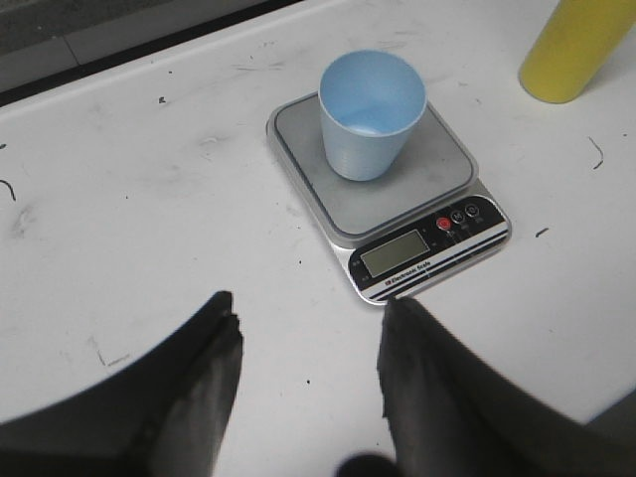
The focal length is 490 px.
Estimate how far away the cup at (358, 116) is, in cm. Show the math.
Physical size ≈ 9.5 cm
Endpoints: (330, 164), (396, 55)
Size in pixels = sqrt((396 - 330)^2 + (164 - 55)^2) = 127 px
Distance from the camera = focal length * physical size / size in pixels = 490 * 9.5 / 127 = 36.7 cm
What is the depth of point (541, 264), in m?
0.418
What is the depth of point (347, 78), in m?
0.365
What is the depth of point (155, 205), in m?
0.427
